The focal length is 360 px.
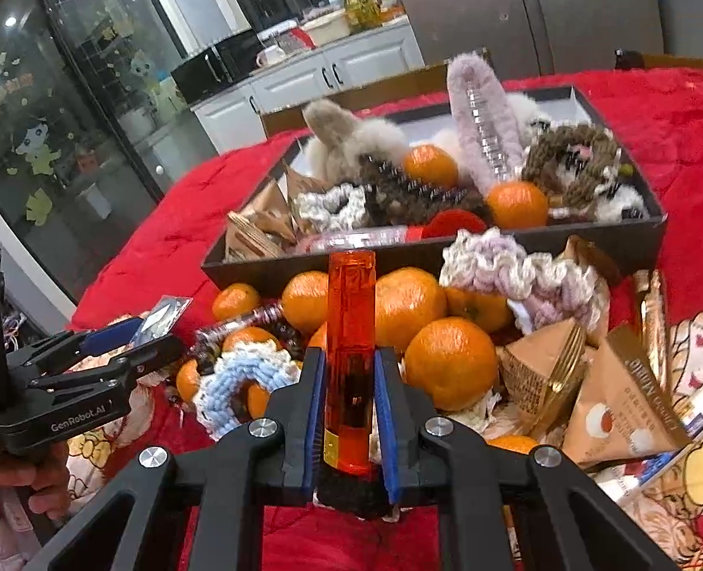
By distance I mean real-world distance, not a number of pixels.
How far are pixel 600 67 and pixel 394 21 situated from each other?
2.894 feet

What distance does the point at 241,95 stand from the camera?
165.2cm

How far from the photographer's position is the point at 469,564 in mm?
42

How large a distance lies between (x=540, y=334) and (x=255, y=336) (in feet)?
0.488

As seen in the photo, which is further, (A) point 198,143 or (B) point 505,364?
(A) point 198,143

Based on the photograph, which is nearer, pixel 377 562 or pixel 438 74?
pixel 377 562

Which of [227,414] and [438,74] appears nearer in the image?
[227,414]

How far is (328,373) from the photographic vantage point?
118 millimetres

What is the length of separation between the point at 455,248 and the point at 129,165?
6.363 ft

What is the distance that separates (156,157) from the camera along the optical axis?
1.729 m

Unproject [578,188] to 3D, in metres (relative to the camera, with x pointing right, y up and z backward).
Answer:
(0.127, 0.052, -0.167)

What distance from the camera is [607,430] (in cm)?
9.4

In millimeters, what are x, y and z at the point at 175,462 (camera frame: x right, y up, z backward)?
(-39, -40, -66)

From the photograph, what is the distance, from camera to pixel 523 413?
0.429 feet

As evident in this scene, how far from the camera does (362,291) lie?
0.124m

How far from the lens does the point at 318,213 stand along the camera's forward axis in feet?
0.828

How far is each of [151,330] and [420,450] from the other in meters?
0.213
